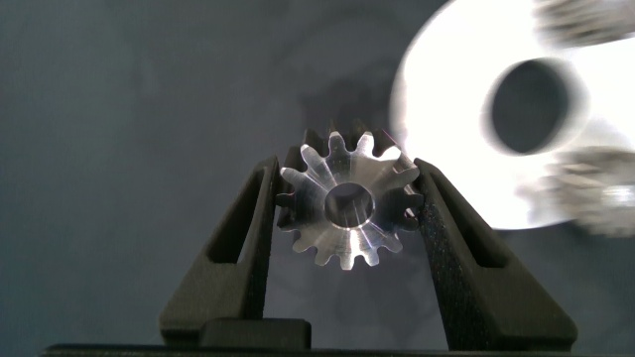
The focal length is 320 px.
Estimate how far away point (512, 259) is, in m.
0.080
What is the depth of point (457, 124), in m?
0.179
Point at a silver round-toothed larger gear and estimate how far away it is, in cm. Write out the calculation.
Position in the image: (371, 199)
Opposite edges: (286, 200), (422, 200)
Size in the image = 422 - 286 = 136 px
True size ≈ 4.5 cm
Distance = focal length × true size / size in the image = 320 × 4.5 / 136 = 10.6 cm
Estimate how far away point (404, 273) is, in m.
0.209
